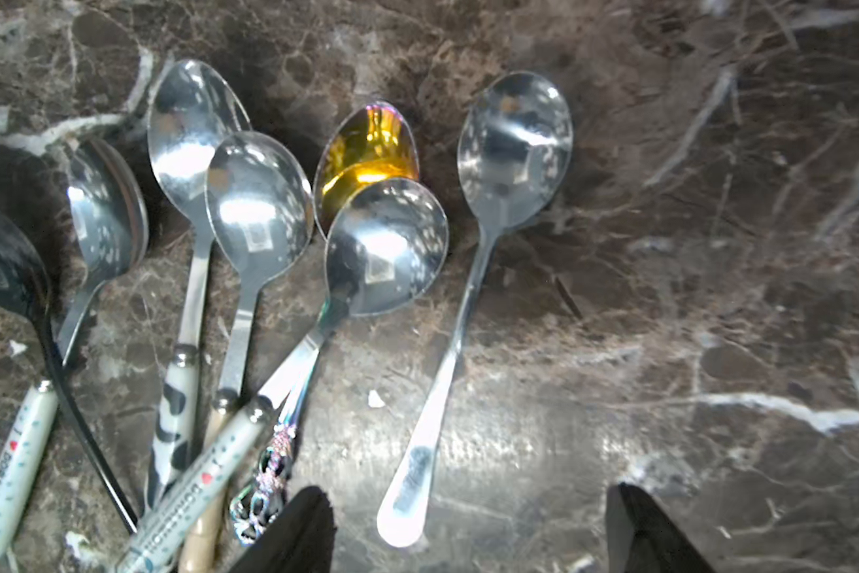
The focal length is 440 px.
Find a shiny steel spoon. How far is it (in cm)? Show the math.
Position in the image: (517, 130)
Edge pixels: (380, 534), (539, 76)
Size in the image = sqrt((539 - 380)^2 + (534 - 76)^2) = 485 px
Physical size: about 16.8 cm
Depth = focal length * physical size / size in the image = 440 * 16.8 / 485 = 15.2 cm
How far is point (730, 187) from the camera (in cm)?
14.5
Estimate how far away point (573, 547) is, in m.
0.165
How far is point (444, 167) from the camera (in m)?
0.153
